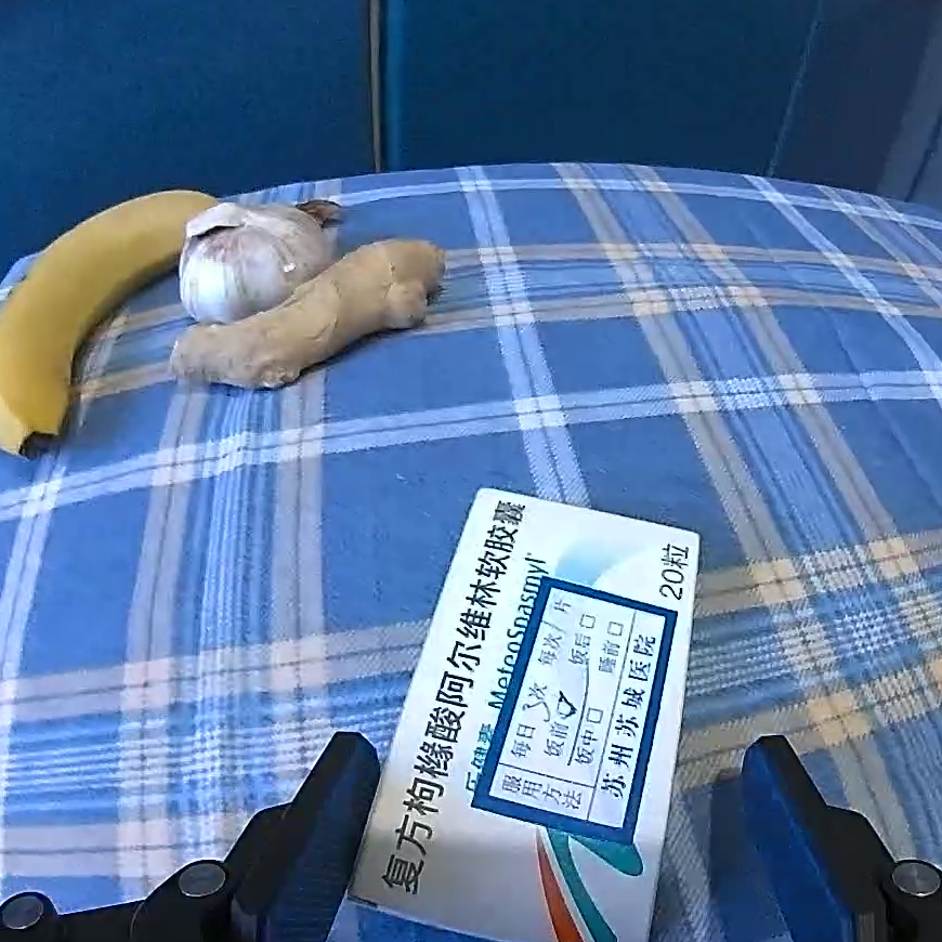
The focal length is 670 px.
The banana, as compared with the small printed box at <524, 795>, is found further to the left in the image.
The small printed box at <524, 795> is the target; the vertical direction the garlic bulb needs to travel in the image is down.
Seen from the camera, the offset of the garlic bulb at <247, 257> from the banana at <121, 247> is 2.7 inches to the right, 0.9 inches down and 0.5 inches back.
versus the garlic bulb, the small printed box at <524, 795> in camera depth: closer
